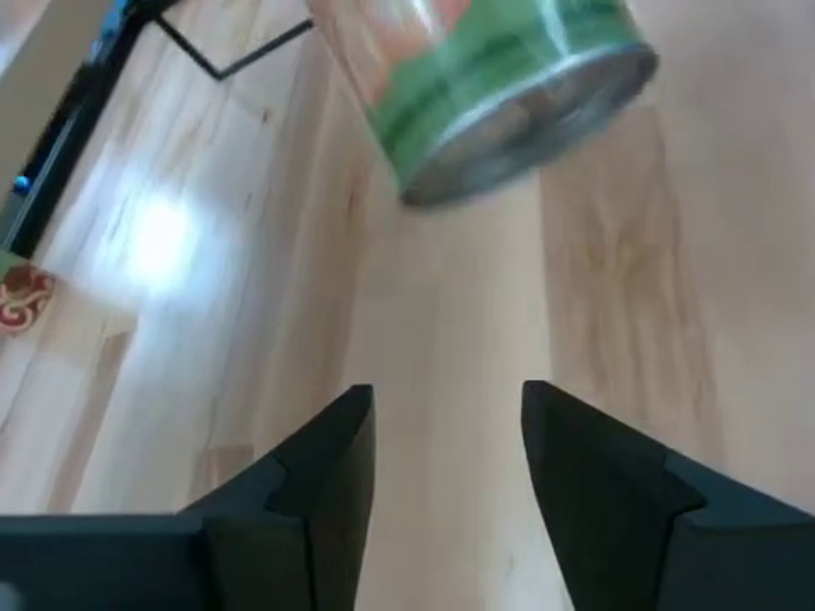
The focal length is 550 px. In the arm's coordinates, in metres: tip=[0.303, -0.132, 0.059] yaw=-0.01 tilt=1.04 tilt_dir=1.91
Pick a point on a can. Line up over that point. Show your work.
Can: pixel (501, 85)
Going straight down, the gripper lands at: (555, 495)
Gap right in the image ≈ 0.029 m (as if seen from straight overhead; perspective puts the point's pixel left of the landing spot)
Gap up in the image ≈ 0.043 m
Image right, in the arm's axes = (cos(yaw), sin(yaw)) = (cos(-0.01), sin(-0.01)) = (1.000, -0.010)
Image up, in the arm's axes = (-sin(yaw), cos(yaw)) = (0.010, 1.000)
Move = gap right × image right + gap up × image up = 0.029 × (1.000, -0.010) + 0.043 × (0.010, 1.000) = (0.029, 0.043) m
Goal = tip + move = (0.303, -0.132) + (0.029, 0.043) = (0.332, -0.089) m
Distance to move = √(0.029² + 0.043²) = 0.052 m
Lined up to begin with (within 0.02 m)? 0.052 ≥ 0.02, so no
